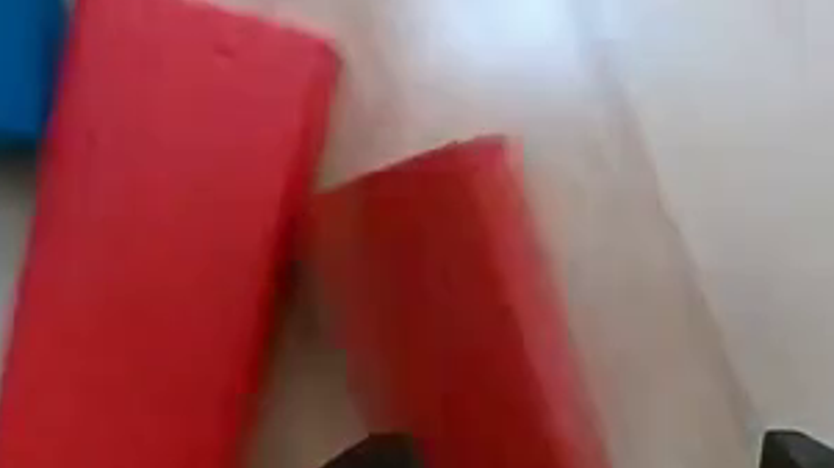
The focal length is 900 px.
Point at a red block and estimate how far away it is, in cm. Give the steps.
Location: (192, 98)
Endpoints: (16, 311), (262, 365)
Size in the image = sqrt((262 - 16)^2 + (365 - 311)^2) = 252 px
Real size ≈ 2.7 cm
Distance from the camera = focal length * real size / size in the image = 900 * 2.7 / 252 = 9.6 cm
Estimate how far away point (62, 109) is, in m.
0.096
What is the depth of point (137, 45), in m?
0.096
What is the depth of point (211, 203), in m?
0.099
